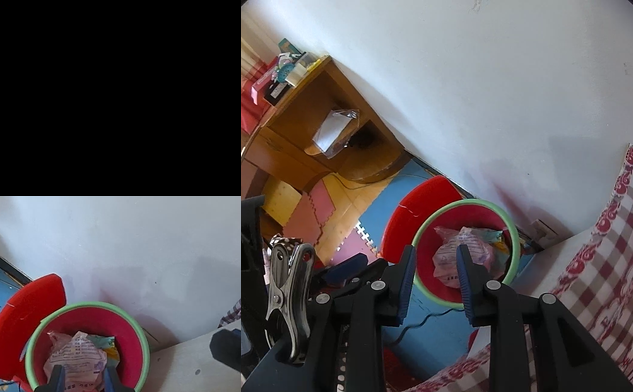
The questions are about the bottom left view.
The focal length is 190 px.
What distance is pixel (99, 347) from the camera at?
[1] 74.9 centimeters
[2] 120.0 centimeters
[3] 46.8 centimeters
[3] 46.8 centimeters
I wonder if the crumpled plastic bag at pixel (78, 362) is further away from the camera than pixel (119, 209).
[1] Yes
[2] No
[1] Yes
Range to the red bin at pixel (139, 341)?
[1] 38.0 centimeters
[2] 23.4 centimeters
[1] 38.0 centimeters
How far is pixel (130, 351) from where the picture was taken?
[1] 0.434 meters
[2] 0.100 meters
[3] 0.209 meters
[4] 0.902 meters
[1] 0.434 meters
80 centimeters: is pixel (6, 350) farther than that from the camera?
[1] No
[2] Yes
[1] No
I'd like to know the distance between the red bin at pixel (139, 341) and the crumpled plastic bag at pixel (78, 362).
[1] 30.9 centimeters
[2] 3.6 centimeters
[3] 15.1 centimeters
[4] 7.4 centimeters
[3] 15.1 centimeters
